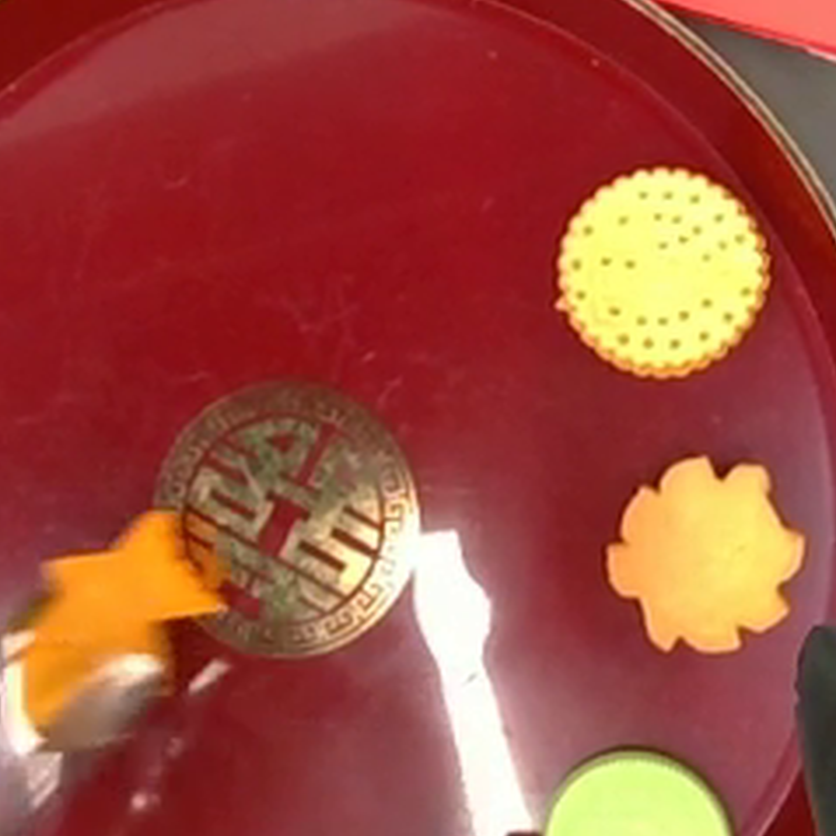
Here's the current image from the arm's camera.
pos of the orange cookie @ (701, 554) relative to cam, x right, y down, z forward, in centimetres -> 6.2, 1.9, 31.2
